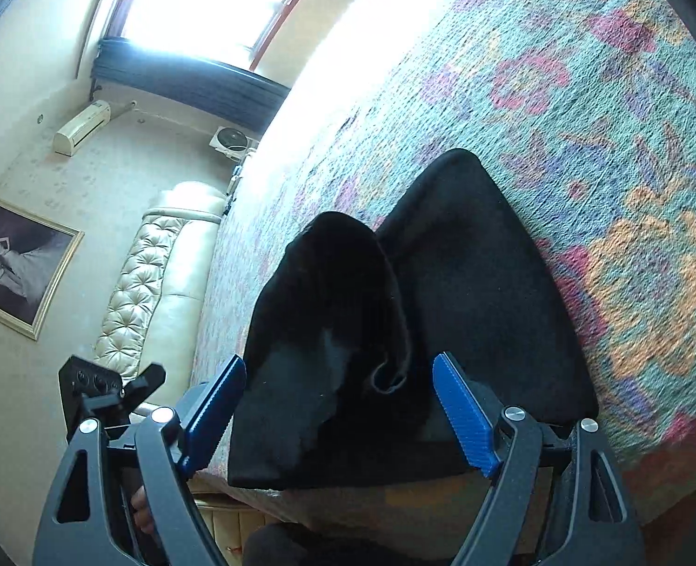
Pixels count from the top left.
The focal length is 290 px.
Input: In the actual world, the spot at pixel <484, 483> is how far from the tufted headboard near <153, 277>?
Output: 1.81 m
Input: please estimate depth for the tufted headboard near <153, 277>
Output: 1.42 m
Input: How far away does the spot at pixel <231, 57> sit from the point where this was shot?
Output: 2.25 m
Input: How far is the spot at pixel <190, 262> from the spot at pixel <316, 118>?
Output: 1.32 m
Input: Next: depth of the spot at pixel <112, 203> minus depth of the spot at pixel <373, 55>.
Output: 1.29 m
Input: What's the distance from my viewpoint to the spot at pixel <190, 262>?
Output: 1.55 m
